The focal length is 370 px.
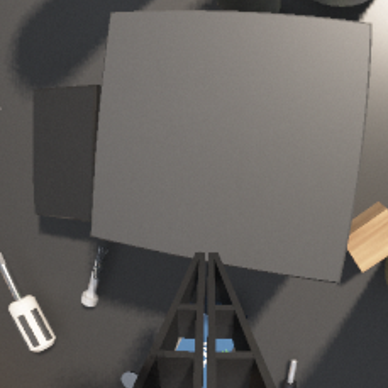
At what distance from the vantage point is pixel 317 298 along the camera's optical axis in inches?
8.19

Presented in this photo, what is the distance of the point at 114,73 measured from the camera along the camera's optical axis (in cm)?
12.6

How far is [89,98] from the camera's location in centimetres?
19.8

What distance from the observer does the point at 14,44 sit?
24.5 centimetres

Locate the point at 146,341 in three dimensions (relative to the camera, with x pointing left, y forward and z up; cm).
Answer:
(3.3, 24.6, -10.3)

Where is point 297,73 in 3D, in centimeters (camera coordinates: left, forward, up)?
(-3.2, 10.9, 3.7)

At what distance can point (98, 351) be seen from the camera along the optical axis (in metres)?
0.260

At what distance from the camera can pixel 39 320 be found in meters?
0.254

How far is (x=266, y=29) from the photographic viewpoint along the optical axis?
0.359ft

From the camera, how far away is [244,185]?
4.68 inches

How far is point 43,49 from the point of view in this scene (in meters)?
0.237

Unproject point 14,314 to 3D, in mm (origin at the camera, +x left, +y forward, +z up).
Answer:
(134, 249, -91)
